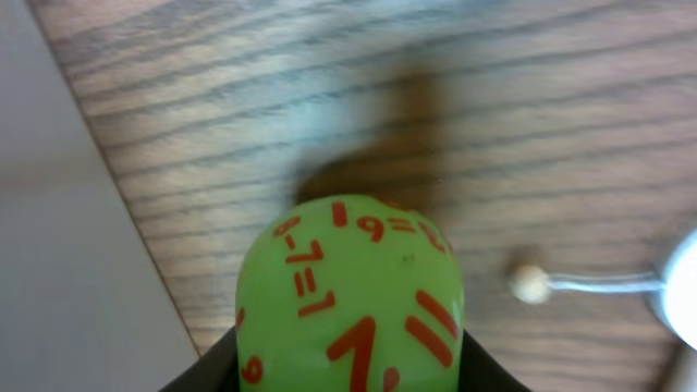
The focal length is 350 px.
Q1. Which object lies further away from the lens, point 129,242 or point 661,127?
A1. Of point 129,242 and point 661,127, the camera is farther from point 129,242.

Q2. Camera distance of point 301,73? (Unit: centimetres)
A2. The z-distance from the camera to point 301,73 is 10.4 centimeters.

Q3. Compute the depth of point 313,41 in camera coordinates. (Unit: centimetres)
A3. The estimated depth of point 313,41 from the camera is 10.0 centimeters.

Q4. What's the as-the-crow-flies distance from point 129,242 to point 340,19? (Unit: centimetres)
A4. Point 129,242 and point 340,19 are 10.2 centimeters apart.

Q5. the camera and point 414,125 more than 7.7 centimeters apart? True or false?
A5. True

Q6. Estimate the real-world distance between point 661,127 and point 646,95. (Unit: centimetres)
A6. The straight-line distance between point 661,127 and point 646,95 is 1.1 centimeters.

